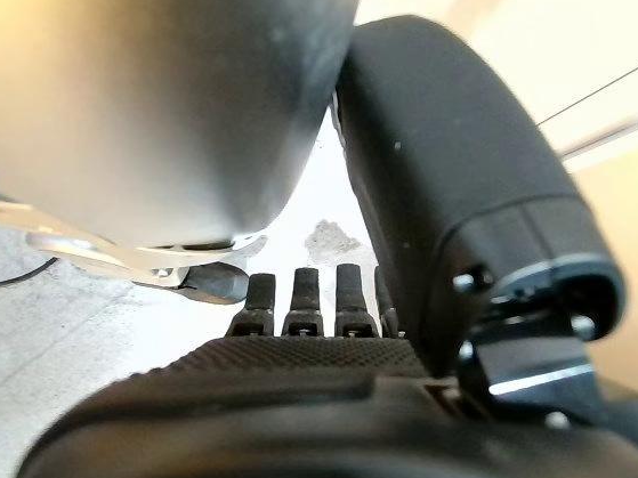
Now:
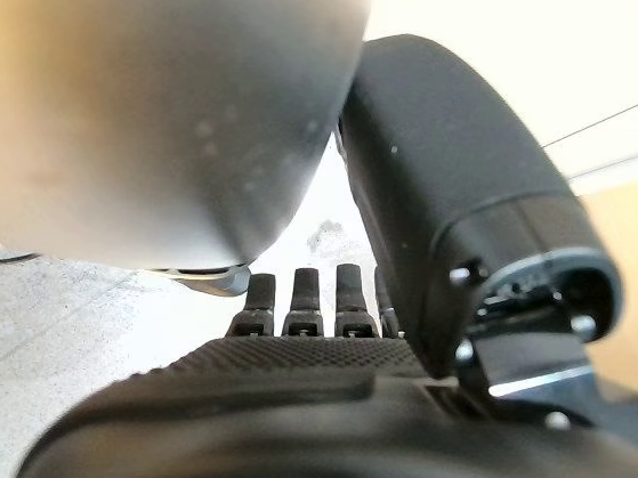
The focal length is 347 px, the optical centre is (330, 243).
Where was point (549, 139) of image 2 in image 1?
[542, 118]
